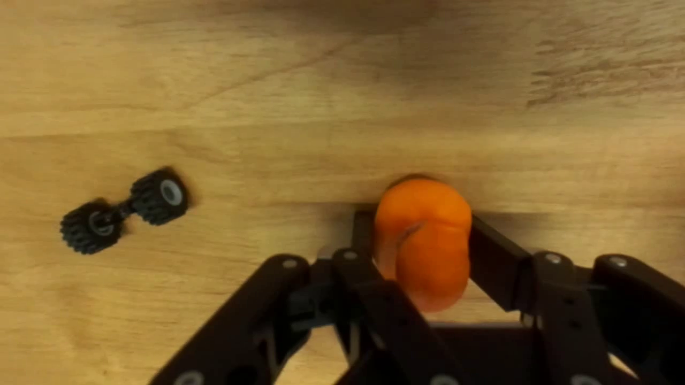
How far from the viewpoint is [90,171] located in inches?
6.63

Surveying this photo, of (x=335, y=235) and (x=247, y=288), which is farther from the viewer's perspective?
(x=335, y=235)

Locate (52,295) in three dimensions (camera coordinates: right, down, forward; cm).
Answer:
(-15.0, 5.2, 20.2)

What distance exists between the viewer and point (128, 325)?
207 mm

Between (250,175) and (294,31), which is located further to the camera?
(250,175)

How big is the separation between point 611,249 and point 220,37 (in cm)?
17.7

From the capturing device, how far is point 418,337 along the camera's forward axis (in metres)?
0.083

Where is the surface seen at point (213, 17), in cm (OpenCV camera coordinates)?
(-4.6, -6.2, 13.8)

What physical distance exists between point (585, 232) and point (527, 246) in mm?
23

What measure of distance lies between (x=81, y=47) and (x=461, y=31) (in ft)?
0.452

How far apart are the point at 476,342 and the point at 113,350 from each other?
20.8cm

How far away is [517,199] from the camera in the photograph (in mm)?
159

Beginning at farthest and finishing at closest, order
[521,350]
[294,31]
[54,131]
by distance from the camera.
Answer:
[54,131]
[294,31]
[521,350]

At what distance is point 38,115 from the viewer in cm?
15.9

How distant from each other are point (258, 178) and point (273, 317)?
7.8 centimetres

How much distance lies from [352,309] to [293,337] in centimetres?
2.4

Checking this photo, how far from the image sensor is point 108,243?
6.65 inches

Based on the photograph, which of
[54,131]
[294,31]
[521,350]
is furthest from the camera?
[54,131]

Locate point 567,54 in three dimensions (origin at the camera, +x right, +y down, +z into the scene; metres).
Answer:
(0.076, -0.048, 0.134)

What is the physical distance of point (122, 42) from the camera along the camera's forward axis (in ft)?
0.472

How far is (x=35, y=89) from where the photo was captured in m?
0.155

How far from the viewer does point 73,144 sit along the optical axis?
6.44 inches
